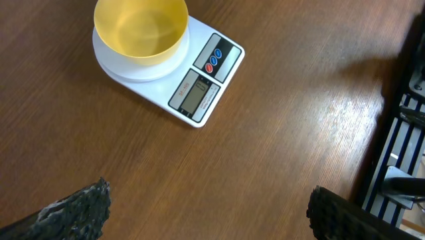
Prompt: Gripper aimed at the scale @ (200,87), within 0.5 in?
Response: No.

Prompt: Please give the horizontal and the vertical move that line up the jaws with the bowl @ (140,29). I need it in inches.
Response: It needs 4.2 in left and 2.1 in up.

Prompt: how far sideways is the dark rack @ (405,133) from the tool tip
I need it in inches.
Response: From here, 12.1 in right.

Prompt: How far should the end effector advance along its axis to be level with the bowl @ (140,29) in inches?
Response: 10.7 in forward.

